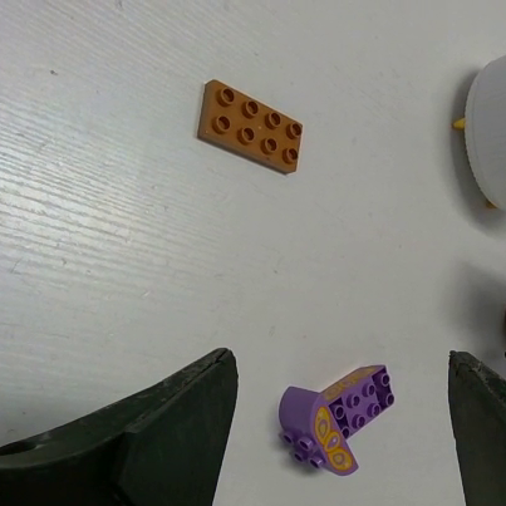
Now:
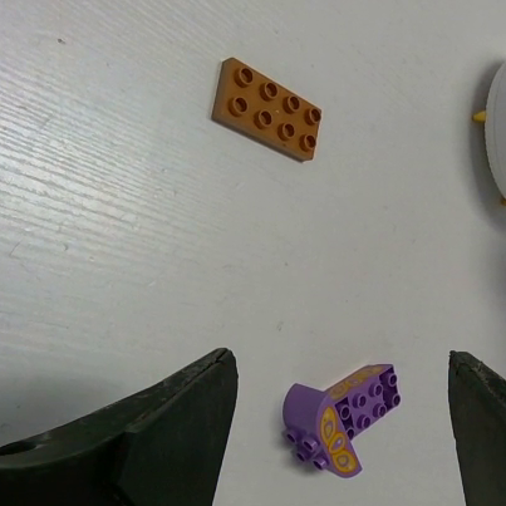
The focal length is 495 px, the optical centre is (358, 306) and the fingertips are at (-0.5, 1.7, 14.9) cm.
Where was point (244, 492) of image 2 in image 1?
[243, 493]
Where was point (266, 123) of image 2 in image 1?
[249, 139]
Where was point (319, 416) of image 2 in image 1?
[313, 415]
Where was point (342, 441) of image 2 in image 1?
[337, 439]
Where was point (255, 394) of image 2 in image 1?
[251, 397]
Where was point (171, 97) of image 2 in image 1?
[158, 119]
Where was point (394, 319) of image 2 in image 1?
[385, 321]
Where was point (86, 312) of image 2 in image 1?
[84, 322]
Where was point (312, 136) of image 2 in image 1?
[294, 149]
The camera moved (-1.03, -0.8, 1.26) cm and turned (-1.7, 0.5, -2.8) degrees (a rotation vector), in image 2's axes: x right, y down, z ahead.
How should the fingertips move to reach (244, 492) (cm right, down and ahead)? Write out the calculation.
Match in image 1: (243, 493)
Lens distortion: small
Corrected for the turn = (243, 493) rotated by (1.7, -0.5, 2.8) degrees = (231, 471)
Disparity in y = 471 − 492 = -21 px
Pixels from centre = 471 − 306 = 165 px
Depth = (focal length × move down − pixels from centre × move ahead) ÷ disparity = (495 × (-0.8) − 165 × 1.26) ÷ (-21) = (-396 − 207.9) ÷ (-21) = -603.9 ÷ (-21) = 28.8 cm
Right of the camera = (x − centre x) × depth ÷ focal length = (244 − 358) × 28.8 ÷ 495 = -6.6 cm
Down from the camera = (y − centre y) × depth ÷ focal length = (492 − 306) × 28.8 ÷ 495 = 10.8 cm
Offset = (right, down, depth) − fingertips = (-6.6, 10.8, 28.8) − (-0.5, 1.7, 14.9) = (-6.1, 9.1, 13.9) cm
Between the fingers? no
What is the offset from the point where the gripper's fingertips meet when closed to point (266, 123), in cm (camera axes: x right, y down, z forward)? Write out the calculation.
Match in image 1: (249, 139)
Lens distortion: small
Corrected for the turn = (249, 139) rotated by (1.7, -0.5, 2.8) degrees = (252, 117)
Disparity in x = 252 − 266 = -14 px
Pixels from centre = 252 − 358 = -106 px
Depth = (focal length × move right − pixels from centre × move ahead) ÷ disparity = (495 × (-1.03) − (-106) × 1.26) ÷ (-14) = (-509.85 − (-133.56)) ÷ (-14) = -376.29 ÷ (-14) = 26.9 cm
Right of the camera = (x − centre x) × depth ÷ focal length = (266 − 358) × 26.9 ÷ 495 = -5.0 cm
Down from the camera = (y − centre y) × depth ÷ focal length = (123 − 306) × 26.9 ÷ 495 = -9.9 cm
Offset = (right, down, depth) − fingertips = (-5.0, -9.9, 26.9) − (-0.5, 1.7, 14.9) = (-4.5, -11.6, 12.0) cm
Between the fingers? no
